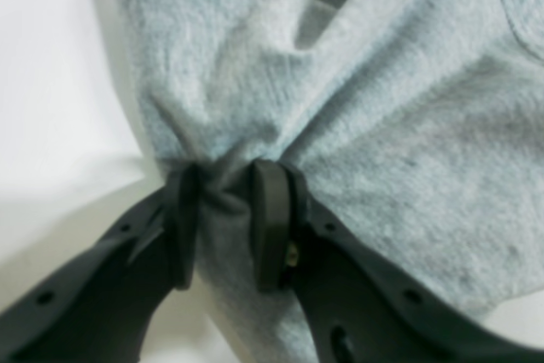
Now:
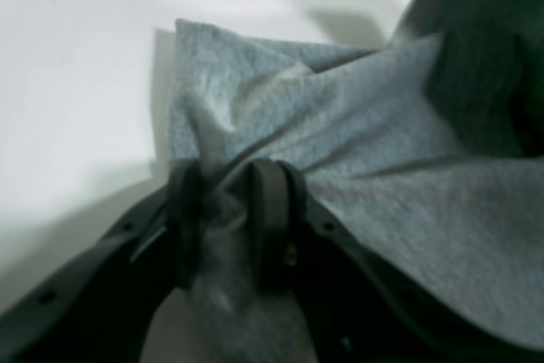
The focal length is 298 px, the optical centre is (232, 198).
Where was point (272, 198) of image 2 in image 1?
moved
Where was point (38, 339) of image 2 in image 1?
on the gripper
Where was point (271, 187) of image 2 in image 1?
moved
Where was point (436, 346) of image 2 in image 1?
on the gripper
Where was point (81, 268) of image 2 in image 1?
on the gripper
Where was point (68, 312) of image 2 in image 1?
on the gripper
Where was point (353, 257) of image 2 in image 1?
on the gripper
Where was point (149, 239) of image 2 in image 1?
on the gripper
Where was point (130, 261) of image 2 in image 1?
on the gripper
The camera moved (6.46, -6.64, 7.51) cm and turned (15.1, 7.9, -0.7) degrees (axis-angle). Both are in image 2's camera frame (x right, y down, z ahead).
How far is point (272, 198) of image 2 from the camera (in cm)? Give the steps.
Match in image 1: it moved, so can't triangulate
Depth by eye ≈ 8.5 cm
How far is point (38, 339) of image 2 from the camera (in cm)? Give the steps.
Match in image 1: it moves with the camera, so can't triangulate
Depth by eye ≈ 4.9 cm
